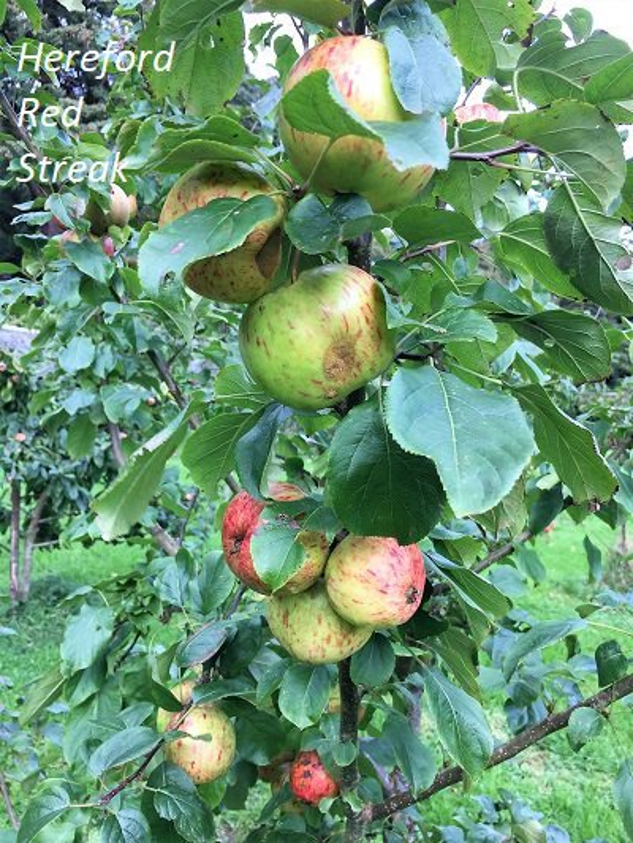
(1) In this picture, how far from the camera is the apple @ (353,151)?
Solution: 52.0 centimetres
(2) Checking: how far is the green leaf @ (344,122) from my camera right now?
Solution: 48.2 centimetres
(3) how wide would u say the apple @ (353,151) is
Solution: 7.4 centimetres
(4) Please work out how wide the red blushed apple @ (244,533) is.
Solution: 6.0 centimetres
